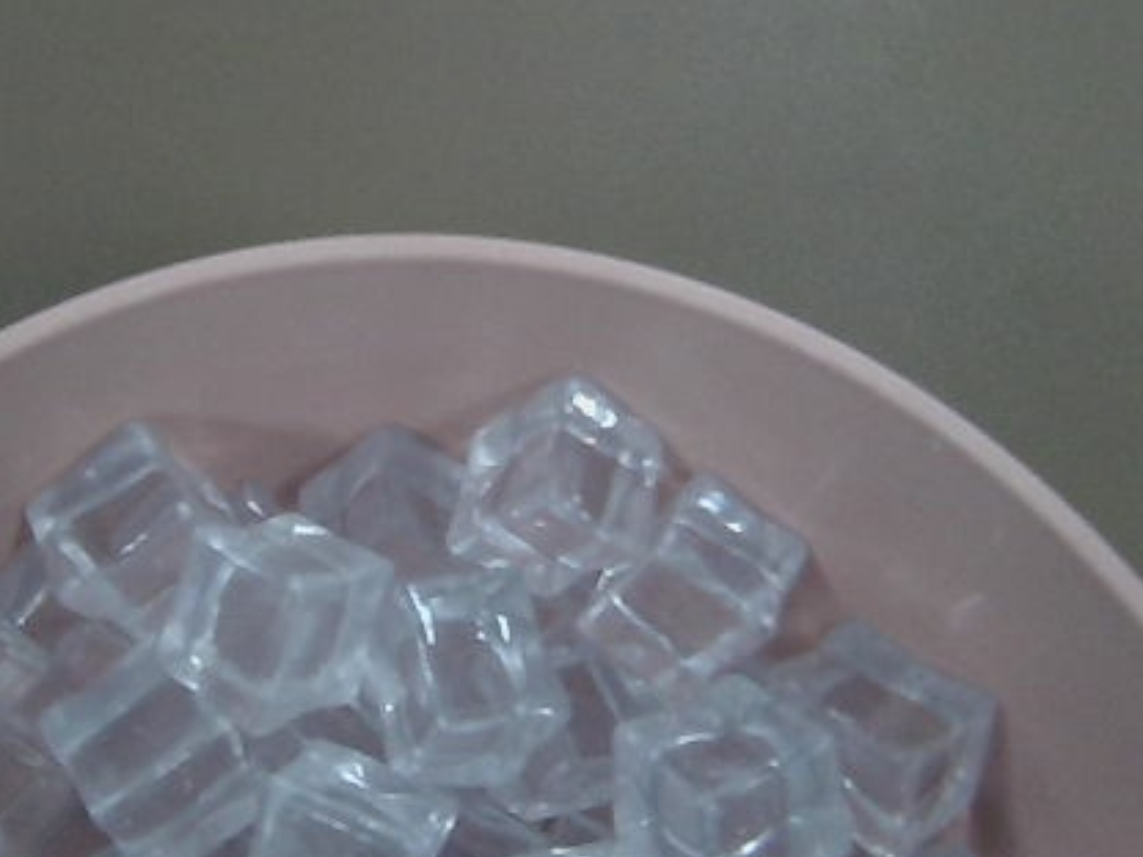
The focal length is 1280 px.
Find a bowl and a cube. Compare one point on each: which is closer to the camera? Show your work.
Bowl: pixel (1125, 806), depth: about 15.6 cm
Cube: pixel (568, 469), depth: about 18.4 cm
Depths: 15.6 < 18.4
Closer: bowl
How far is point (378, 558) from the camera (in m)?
0.180
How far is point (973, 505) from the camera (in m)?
0.158
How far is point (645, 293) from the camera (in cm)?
16.1
